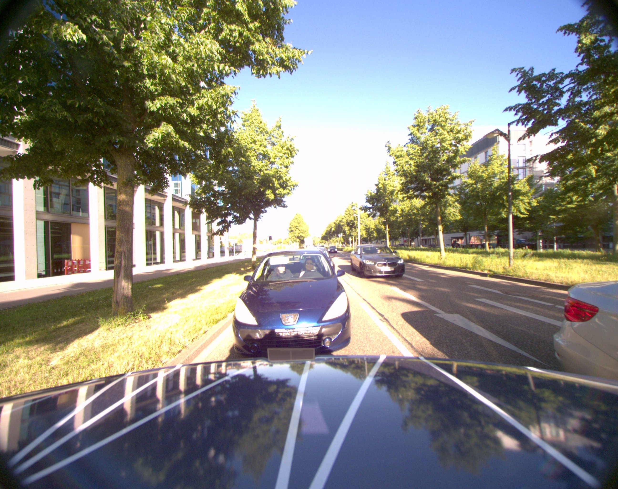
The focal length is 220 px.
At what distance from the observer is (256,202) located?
47.6ft

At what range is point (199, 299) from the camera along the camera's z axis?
6.80m

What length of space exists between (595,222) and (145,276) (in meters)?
40.8

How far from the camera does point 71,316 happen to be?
547 cm

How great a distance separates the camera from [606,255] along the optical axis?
13.1m

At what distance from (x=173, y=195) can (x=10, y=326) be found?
2118 cm

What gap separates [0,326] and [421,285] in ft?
39.2

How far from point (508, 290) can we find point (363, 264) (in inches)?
194

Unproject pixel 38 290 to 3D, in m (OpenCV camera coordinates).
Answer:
(-11.47, 1.83, 9.16)

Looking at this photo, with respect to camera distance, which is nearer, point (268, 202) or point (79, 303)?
point (79, 303)

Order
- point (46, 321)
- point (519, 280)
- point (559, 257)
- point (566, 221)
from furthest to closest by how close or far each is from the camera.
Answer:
point (566, 221), point (559, 257), point (519, 280), point (46, 321)

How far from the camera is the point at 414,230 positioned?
203 feet

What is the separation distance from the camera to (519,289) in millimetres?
7207

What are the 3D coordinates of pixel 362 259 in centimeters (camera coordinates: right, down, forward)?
(241, 59, 1002)

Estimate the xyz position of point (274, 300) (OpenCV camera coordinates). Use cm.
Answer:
(-53, 78, 317)

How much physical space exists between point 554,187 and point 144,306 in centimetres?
3910

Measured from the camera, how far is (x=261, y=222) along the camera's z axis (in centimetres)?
1460

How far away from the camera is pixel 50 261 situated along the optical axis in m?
14.9

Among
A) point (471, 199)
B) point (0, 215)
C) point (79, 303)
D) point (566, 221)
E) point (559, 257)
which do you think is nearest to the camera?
point (79, 303)

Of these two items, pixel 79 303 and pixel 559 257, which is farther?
pixel 559 257

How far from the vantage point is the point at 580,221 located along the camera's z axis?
1014 inches

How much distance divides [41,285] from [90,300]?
19.6 feet
